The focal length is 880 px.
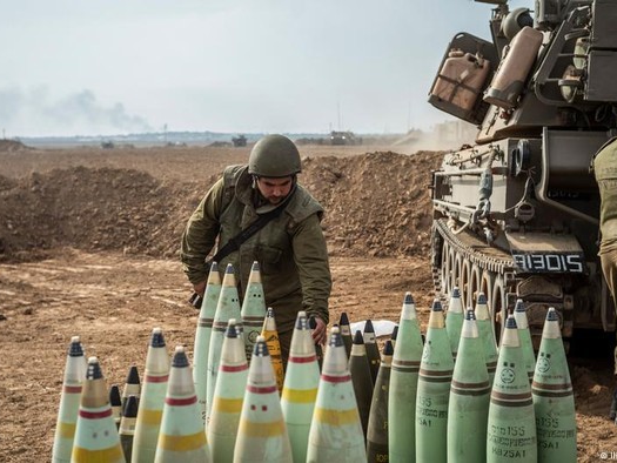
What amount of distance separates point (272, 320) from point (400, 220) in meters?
13.1

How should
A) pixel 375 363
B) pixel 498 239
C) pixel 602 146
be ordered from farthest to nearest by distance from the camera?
pixel 498 239 → pixel 602 146 → pixel 375 363

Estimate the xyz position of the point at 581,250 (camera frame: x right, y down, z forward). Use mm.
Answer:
(1890, 135, 6153)

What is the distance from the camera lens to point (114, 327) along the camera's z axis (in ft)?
31.8

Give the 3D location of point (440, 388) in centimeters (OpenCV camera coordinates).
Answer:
(50, 60, 339)

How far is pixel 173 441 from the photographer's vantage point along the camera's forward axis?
9.11ft

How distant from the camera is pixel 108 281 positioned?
1354 centimetres

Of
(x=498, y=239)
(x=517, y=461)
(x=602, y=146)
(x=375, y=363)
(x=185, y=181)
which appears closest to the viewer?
(x=517, y=461)

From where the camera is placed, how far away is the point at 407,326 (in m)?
3.53

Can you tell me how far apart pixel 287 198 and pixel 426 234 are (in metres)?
11.4

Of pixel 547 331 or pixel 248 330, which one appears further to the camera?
pixel 248 330

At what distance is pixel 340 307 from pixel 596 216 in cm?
476

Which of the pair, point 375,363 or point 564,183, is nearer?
point 375,363

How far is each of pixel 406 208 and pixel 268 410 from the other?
14344 millimetres

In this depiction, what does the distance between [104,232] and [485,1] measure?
11.1 meters

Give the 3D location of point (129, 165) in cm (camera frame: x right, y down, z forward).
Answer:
(-783, -291, 3840)

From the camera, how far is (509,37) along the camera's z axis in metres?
8.33

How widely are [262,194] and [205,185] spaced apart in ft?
51.8

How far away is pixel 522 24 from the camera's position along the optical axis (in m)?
8.12

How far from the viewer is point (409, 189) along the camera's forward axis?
1765 centimetres

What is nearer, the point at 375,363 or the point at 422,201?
the point at 375,363

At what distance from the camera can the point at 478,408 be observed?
3291 mm

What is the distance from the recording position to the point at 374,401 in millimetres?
3727
